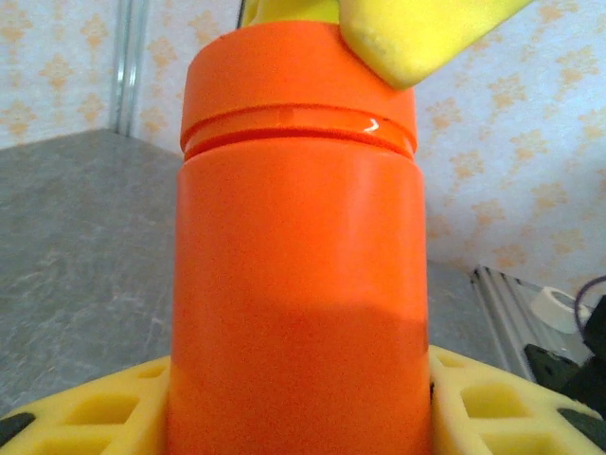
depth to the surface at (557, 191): 60.7 cm
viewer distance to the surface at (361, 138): 6.3 cm
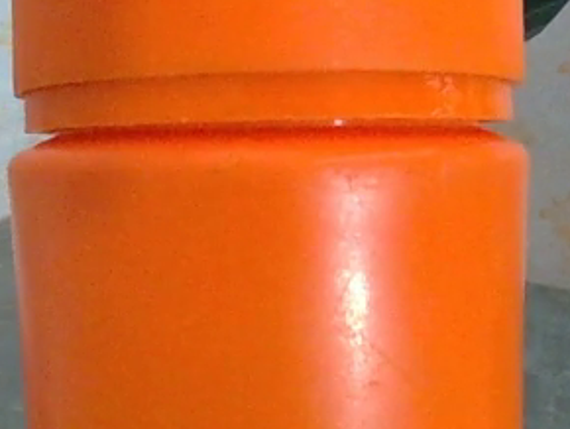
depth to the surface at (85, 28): 6.1 cm
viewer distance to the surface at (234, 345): 5.8 cm
